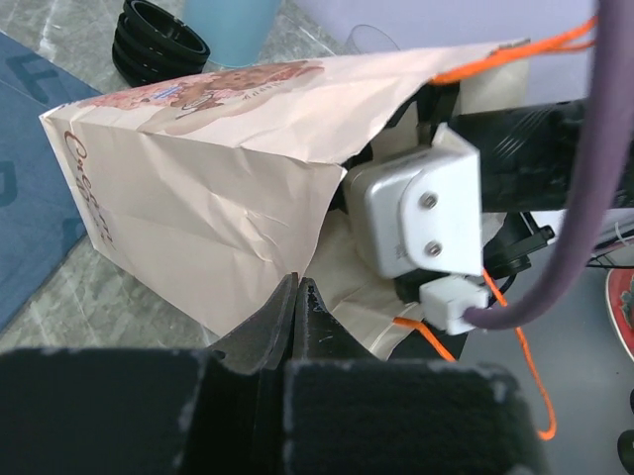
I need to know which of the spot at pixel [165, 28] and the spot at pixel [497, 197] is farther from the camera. the spot at pixel [165, 28]
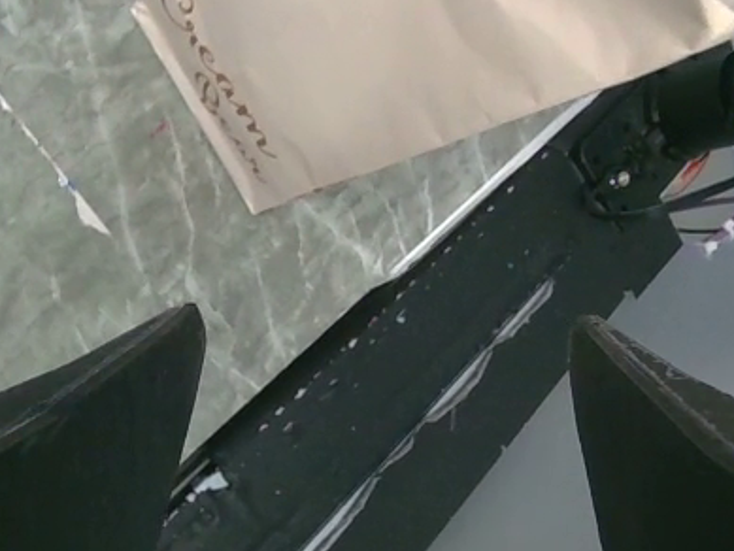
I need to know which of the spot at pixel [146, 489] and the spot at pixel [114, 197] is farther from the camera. the spot at pixel [114, 197]
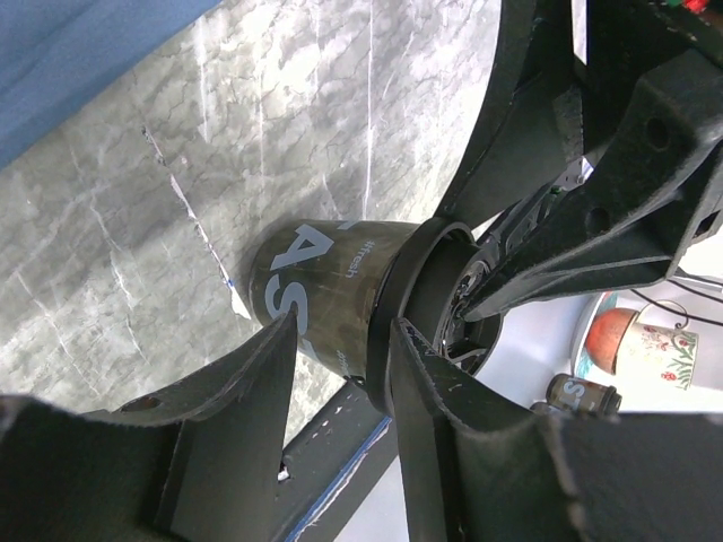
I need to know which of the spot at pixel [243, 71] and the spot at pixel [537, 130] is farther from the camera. the spot at pixel [243, 71]
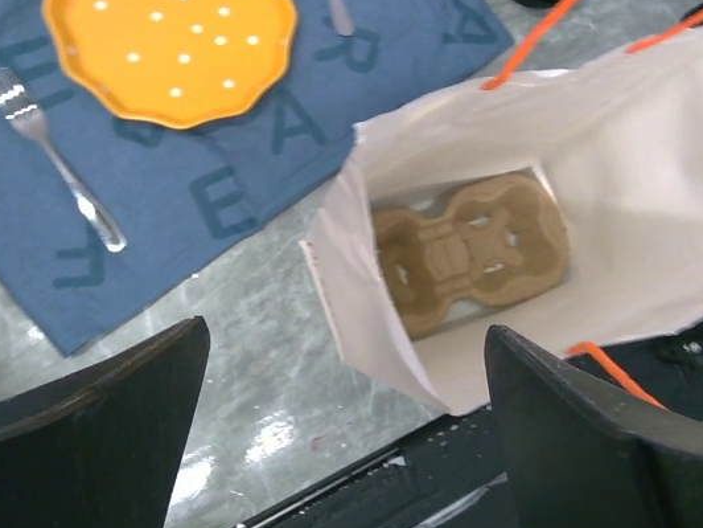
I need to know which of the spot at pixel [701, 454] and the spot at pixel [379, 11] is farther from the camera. the spot at pixel [379, 11]
